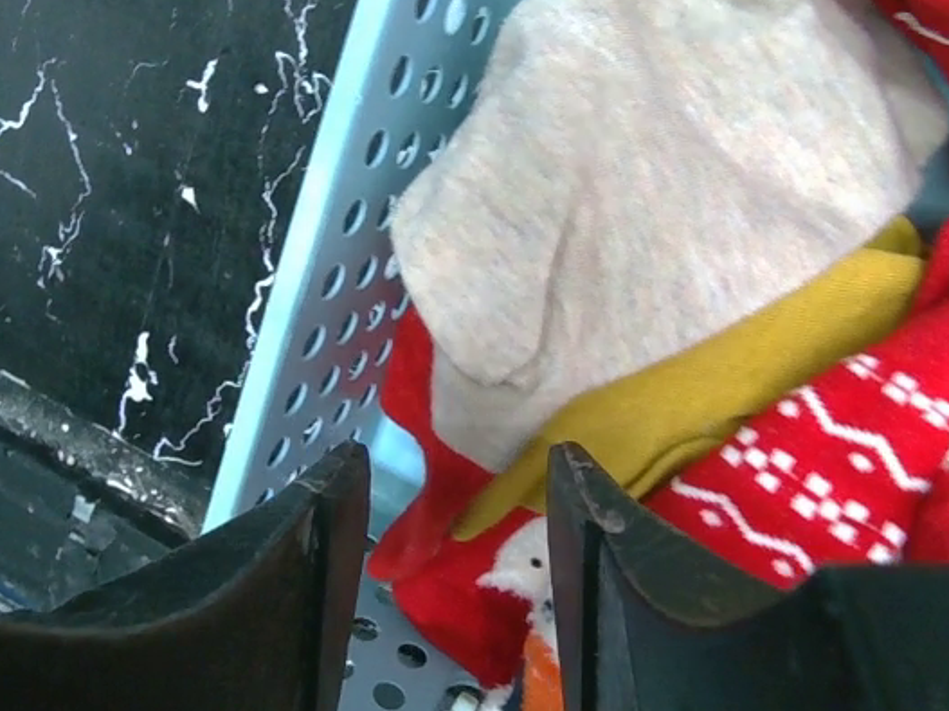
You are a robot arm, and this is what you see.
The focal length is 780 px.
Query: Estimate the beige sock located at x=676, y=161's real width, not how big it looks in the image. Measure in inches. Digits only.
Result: 5
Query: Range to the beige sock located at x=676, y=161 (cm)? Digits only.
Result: 17
